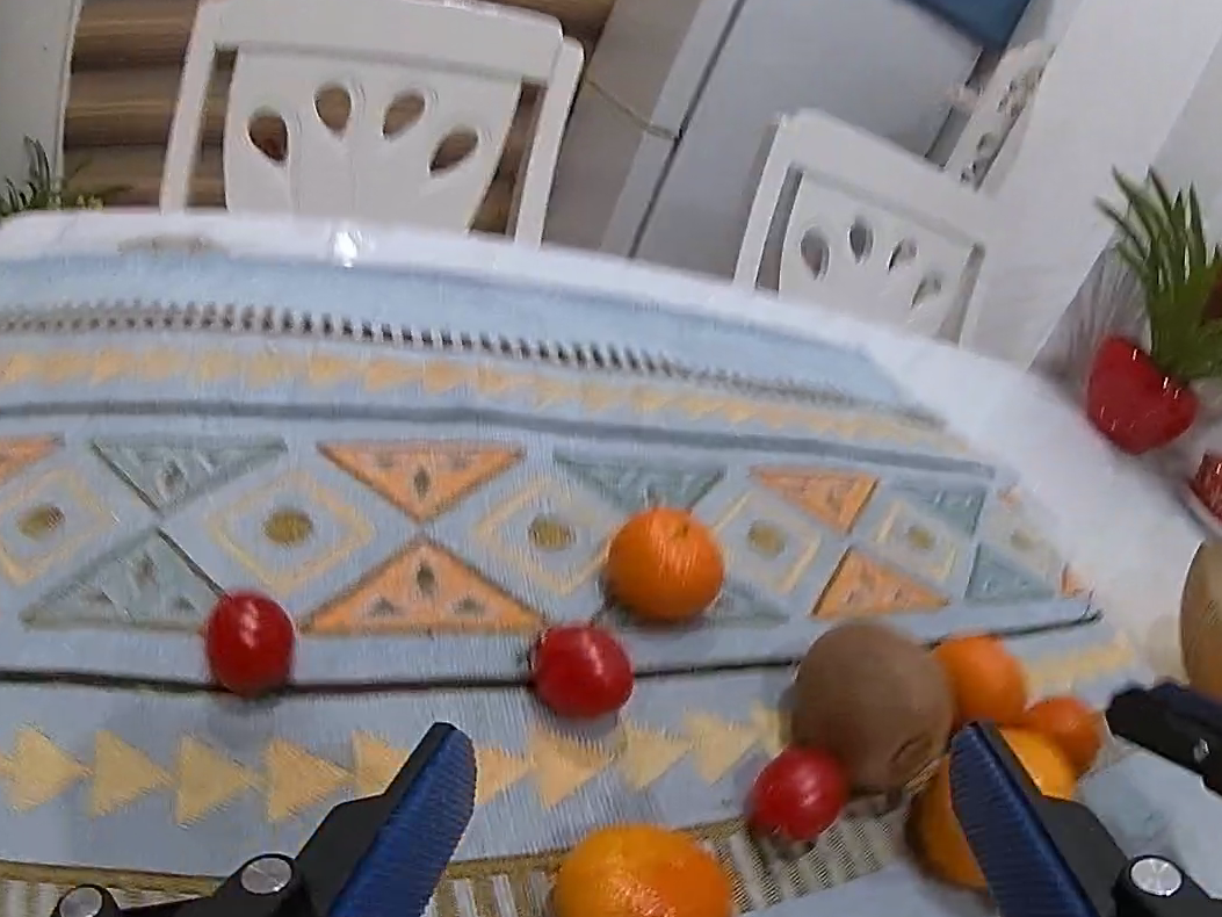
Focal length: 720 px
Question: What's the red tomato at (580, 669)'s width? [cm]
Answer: Roughly 3.0 cm.

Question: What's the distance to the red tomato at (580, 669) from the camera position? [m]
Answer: The red tomato at (580, 669) sits about 0.207 m away.

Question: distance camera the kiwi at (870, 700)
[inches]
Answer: Its depth is about 8.4 in.

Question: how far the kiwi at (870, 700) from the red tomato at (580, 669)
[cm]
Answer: About 8.9 cm.

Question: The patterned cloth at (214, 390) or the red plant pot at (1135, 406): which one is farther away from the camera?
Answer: It's the red plant pot.

